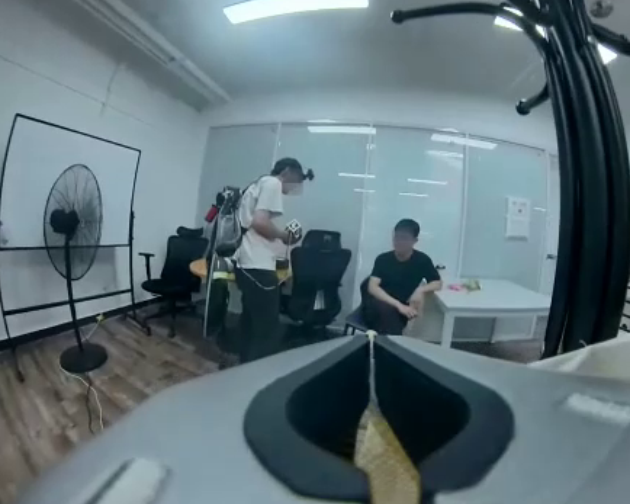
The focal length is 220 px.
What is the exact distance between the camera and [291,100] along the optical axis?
228.8cm

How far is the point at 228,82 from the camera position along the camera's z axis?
247.7 centimetres

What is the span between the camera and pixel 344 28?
1.702 m

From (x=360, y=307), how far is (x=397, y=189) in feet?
4.018

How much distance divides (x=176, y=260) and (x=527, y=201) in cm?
400.9

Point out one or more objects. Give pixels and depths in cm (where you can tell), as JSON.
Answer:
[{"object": "standing person", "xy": [264, 254], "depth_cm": 126.2}, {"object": "yellow cloth", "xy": [388, 487]}]

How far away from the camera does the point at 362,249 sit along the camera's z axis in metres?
2.215

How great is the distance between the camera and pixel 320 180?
2275mm

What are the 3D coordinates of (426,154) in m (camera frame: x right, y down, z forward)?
(1.126, -1.016, 1.927)

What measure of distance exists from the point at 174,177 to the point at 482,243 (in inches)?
141.69

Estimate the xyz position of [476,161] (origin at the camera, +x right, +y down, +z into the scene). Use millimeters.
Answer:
(1673, -942, 1763)

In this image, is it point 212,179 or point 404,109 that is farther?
point 212,179

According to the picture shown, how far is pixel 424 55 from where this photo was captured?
5.593 feet

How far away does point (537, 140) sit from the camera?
147.0 cm

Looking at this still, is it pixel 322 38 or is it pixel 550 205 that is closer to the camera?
pixel 550 205

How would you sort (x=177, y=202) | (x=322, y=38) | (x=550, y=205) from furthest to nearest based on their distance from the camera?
(x=177, y=202), (x=322, y=38), (x=550, y=205)

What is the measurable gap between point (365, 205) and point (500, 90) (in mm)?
2161

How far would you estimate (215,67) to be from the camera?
2.400 m
